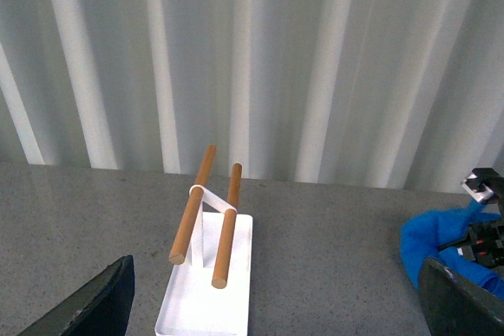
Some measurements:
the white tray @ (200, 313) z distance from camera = 424 mm.
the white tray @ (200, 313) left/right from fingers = 59 mm left.
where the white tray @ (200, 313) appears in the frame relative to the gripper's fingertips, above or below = Below.
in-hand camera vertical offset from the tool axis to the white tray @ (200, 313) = 266 mm down.
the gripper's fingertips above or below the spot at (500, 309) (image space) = Above.
